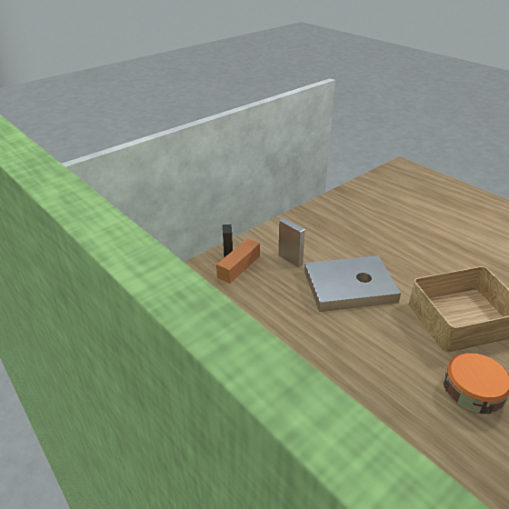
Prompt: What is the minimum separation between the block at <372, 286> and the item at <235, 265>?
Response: 9.6 cm

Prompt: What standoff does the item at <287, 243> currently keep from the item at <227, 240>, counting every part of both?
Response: 8.8 cm

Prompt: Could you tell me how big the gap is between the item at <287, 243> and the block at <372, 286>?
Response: 1.6 cm

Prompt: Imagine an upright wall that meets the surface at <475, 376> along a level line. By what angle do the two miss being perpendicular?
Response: 0°

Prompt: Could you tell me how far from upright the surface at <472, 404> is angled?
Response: 0°

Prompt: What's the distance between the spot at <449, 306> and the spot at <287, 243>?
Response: 30.3 cm

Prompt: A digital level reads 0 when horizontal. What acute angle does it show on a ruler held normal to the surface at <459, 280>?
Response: 0°

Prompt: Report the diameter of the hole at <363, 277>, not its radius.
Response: 2.7 cm

